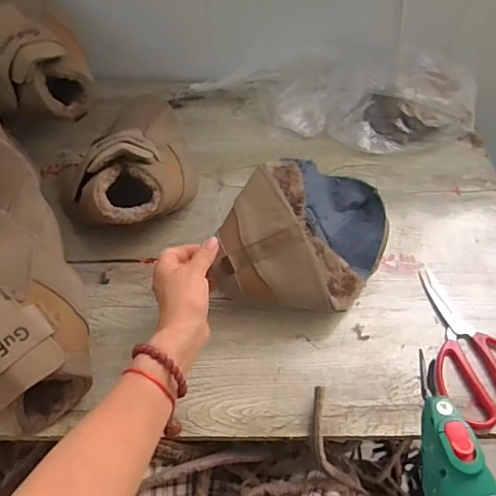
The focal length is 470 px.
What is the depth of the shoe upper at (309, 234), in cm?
56.5
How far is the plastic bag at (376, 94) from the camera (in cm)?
74.4
